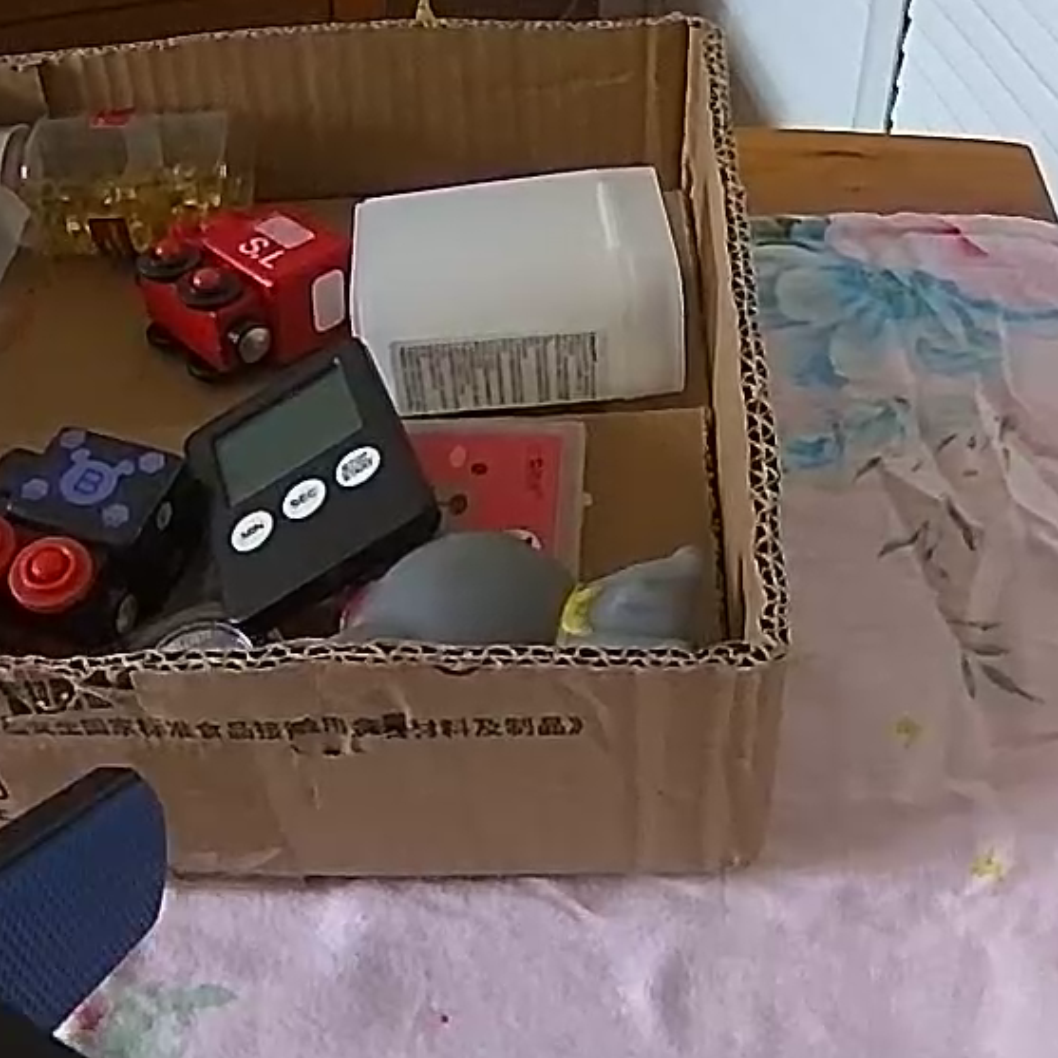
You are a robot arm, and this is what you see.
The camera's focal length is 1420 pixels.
Were the cardboard box at [287, 758] and the white plastic container at [498, 297] placed side by side, the wider one would be the cardboard box.
The white plastic container at [498, 297] is placed, relative to the pink floral cloth at [1005, 587], to the left in this shot.
To be horizontally centred in the photo, the cardboard box at [287, 758] would need to move right.
If the robot picked up the black digital timer, it would carry it to the white plastic container at [498, 297] by moving it to the right in the frame.
the on-screen vertical direction for getting the white plastic container at [498, 297] to the pink floral cloth at [1005, 587] is down
Toward the black digital timer, the cardboard box at [287, 758] must move in the image in this vertical direction: up.
